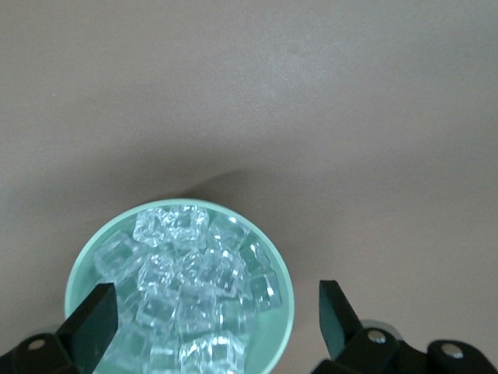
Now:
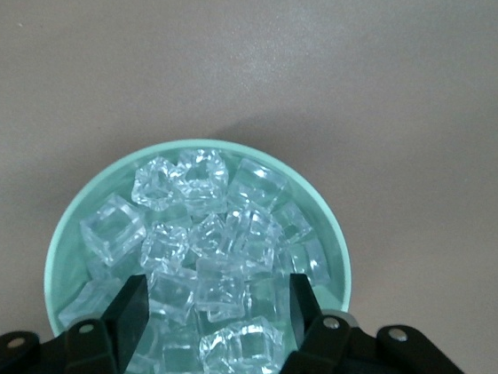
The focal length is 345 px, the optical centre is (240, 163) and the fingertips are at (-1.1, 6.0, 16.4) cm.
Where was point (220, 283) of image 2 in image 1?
[196, 304]
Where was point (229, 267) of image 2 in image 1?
[204, 293]
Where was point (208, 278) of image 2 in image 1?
[188, 300]
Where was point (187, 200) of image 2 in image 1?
[175, 239]
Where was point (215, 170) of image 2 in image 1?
[197, 217]
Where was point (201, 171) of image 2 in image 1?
[187, 219]
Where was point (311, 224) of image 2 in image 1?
[269, 261]
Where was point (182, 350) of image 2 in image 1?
[166, 354]
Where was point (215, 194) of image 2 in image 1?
[195, 237]
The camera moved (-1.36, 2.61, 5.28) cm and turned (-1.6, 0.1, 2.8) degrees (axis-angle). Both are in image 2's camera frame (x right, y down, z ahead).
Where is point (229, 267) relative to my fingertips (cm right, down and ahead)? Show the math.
Same point in image 1: (204, 293)
Lens distortion: small
Without the rotation = (204, 293) rotated by (1.6, -0.1, -2.8) degrees = (210, 284)
Disparity in x = 210 - 229 = -19 px
Pixels from centre = 210 - 240 = -30 px
Depth = (focal length · move right - pixels from centre · move ahead) / disparity = (345 · (-1.36) - (-30) · 5.28) / (-19) = (-469.2 - (-158.4)) / (-19) = -310.8 / (-19) = 16.4 cm
Right of the camera = (x - centre x) · depth / focal length = (229 - 240) · 16.4 / 345 = -0.5 cm
Down from the camera = (y - centre y) · depth / focal length = (267 - 163) · 16.4 / 345 = 4.9 cm
From the fingertips = (right, down, depth) - fingertips = (-0.5, 4.9, 16.4) - (-1.1, 6.0, 16.4) = (0.6, -1.1, 0.0) cm
Between the fingers? yes
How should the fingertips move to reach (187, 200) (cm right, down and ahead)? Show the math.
Same point in image 1: (175, 239)
Lens distortion: small
Without the rotation = (175, 239) rotated by (1.6, -0.1, -2.8) degrees = (178, 232)
Disparity in y = 232 - 200 = 32 px
Pixels from centre = 232 - 163 = 69 px
Depth = (focal length · move down - pixels from centre · move ahead) / disparity = (345 · 2.61 - 69 · 5.28) / 32 = (900.45 - 364.32) / 32 = 536.13 / 32 = 16.8 cm
Right of the camera = (x - centre x) · depth / focal length = (187 - 240) · 16.8 / 345 = -2.6 cm
Down from the camera = (y - centre y) · depth / focal length = (200 - 163) · 16.8 / 345 = 1.8 cm
From the fingertips = (right, down, depth) - fingertips = (-2.6, 1.8, 16.8) - (-1.1, 6.0, 16.4) = (-1.5, -4.2, 0.4) cm
Between the fingers? no
